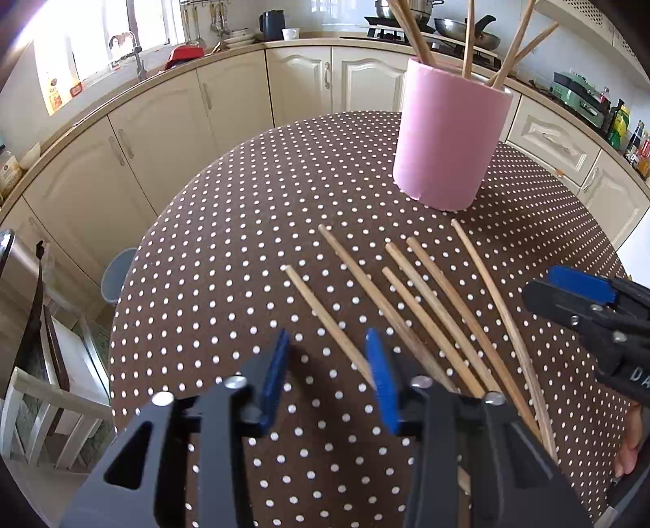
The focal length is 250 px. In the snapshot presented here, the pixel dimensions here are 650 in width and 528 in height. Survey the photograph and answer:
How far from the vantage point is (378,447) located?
101 mm

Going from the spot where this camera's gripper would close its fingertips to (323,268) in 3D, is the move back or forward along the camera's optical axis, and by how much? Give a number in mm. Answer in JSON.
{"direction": "forward", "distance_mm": 29}

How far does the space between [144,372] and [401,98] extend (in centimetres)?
104.6

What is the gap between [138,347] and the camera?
0.126 m

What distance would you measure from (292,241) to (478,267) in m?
0.136

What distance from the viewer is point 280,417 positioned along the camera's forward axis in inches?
4.35

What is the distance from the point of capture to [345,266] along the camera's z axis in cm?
16.1

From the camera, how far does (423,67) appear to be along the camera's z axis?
11.0cm

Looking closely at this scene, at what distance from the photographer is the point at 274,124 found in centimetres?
119.1

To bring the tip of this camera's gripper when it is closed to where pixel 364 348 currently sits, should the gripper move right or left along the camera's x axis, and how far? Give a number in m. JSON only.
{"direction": "right", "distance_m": 0.021}

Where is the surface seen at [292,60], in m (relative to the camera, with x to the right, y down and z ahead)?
(-0.155, -0.966, 0.830)

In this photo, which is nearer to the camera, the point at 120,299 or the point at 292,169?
the point at 120,299

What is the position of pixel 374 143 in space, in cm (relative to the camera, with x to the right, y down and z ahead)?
(5.3, -14.3, 25.0)

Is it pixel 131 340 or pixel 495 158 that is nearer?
pixel 131 340

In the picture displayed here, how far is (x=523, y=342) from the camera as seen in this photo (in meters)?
0.125

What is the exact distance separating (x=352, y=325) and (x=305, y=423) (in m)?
0.060

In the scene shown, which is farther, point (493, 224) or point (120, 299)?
point (493, 224)

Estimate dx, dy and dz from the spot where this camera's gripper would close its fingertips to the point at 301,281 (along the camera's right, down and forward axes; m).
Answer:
(-0.016, -0.029, 0.024)

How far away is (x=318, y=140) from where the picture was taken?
252 millimetres

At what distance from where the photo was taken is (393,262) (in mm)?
163

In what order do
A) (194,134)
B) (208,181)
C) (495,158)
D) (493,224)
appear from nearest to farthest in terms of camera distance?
(493,224) → (208,181) → (495,158) → (194,134)

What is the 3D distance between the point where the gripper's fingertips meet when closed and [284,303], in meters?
0.034

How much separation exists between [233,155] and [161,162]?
32.93 inches

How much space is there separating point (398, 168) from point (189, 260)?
0.183m

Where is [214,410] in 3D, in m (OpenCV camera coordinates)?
(-0.033, 0.041, 0.061)

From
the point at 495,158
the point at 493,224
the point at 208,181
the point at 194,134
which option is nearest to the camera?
the point at 493,224

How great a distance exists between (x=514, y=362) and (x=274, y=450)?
0.498 ft
